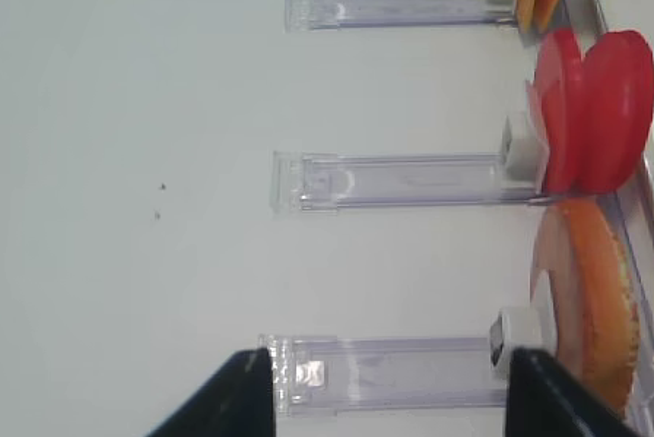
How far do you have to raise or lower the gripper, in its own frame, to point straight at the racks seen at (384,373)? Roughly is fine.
Down 12 cm.
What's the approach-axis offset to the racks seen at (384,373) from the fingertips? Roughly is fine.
About 18 cm.
